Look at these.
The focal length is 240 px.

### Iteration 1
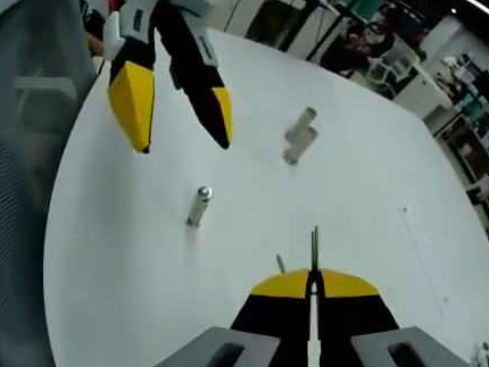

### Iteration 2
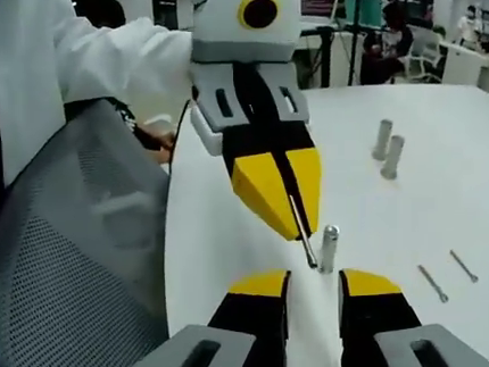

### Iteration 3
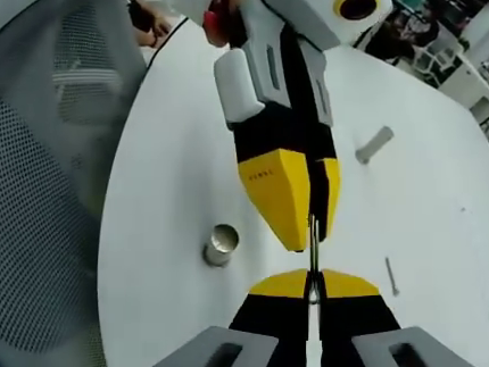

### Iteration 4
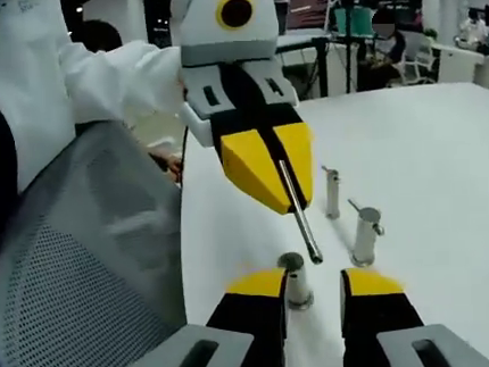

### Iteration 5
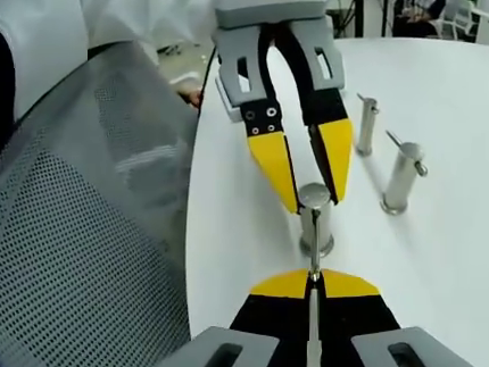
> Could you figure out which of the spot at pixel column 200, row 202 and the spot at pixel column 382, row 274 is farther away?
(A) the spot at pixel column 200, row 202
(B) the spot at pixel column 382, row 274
(A) the spot at pixel column 200, row 202
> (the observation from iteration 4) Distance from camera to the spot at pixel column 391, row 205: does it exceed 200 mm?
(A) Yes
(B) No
(A) Yes
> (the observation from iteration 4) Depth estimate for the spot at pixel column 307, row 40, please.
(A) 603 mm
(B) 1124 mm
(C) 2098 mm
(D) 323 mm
(A) 603 mm
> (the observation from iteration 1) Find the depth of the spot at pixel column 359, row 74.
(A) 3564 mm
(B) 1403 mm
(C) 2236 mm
(C) 2236 mm
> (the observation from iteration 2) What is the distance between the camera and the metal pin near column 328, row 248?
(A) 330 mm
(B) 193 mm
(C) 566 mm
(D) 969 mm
(B) 193 mm
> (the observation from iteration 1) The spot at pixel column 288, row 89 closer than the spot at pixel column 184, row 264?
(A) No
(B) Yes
(A) No
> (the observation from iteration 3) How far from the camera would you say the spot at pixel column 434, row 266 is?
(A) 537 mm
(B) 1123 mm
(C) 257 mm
(C) 257 mm
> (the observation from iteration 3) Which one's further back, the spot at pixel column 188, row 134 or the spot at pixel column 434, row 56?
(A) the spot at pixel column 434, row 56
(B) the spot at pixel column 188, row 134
(A) the spot at pixel column 434, row 56
